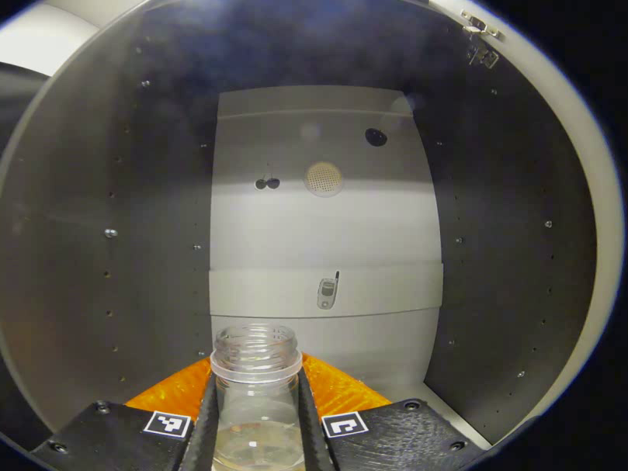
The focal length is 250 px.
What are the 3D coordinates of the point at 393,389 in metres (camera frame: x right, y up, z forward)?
(0.230, -0.436, 0.498)

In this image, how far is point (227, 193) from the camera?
0.583m

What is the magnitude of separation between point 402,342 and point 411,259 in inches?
8.89

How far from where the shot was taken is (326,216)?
0.573 m

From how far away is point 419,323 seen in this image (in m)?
0.528

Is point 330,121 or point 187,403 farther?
point 330,121

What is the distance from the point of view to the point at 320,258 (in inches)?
21.83

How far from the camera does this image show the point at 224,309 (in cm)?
52.5

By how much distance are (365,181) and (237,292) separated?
0.429m

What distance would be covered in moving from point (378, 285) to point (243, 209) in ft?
1.238

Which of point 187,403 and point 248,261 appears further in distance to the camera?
point 248,261

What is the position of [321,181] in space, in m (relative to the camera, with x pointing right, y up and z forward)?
(0.022, 0.149, 0.591)

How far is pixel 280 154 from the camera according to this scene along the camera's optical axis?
604 mm

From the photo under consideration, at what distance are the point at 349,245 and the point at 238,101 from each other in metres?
0.587

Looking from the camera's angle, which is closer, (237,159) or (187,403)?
(187,403)

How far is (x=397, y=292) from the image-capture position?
538mm

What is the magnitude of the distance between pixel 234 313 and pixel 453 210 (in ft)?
1.881

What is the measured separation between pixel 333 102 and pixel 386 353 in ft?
2.538

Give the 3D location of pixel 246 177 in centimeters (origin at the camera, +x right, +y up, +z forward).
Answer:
(-16.5, 16.8, 59.1)

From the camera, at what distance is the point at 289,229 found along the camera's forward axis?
0.567 m

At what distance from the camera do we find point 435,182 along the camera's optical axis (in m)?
0.576
